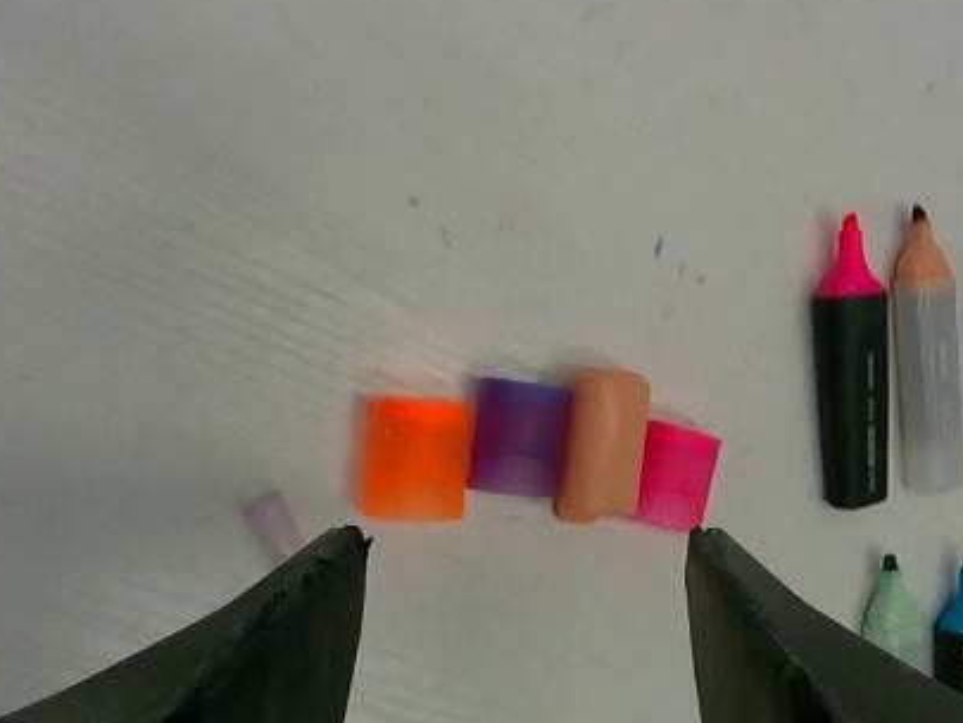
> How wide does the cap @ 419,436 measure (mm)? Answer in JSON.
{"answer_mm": 26}
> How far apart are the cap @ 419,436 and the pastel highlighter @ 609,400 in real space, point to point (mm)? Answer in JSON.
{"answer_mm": 53}
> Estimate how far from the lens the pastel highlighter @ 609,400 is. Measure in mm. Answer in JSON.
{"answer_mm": 254}
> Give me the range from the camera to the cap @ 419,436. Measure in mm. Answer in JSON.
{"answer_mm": 233}
